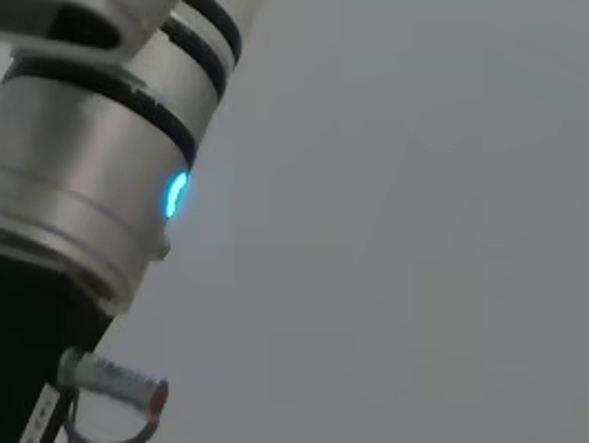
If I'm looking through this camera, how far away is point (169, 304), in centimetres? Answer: 93.0
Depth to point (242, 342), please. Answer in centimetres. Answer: 92.0
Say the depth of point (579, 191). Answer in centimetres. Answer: 90.4
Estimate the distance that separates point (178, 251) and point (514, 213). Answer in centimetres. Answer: 22.9
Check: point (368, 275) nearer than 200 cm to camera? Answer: yep
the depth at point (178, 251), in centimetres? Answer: 93.5
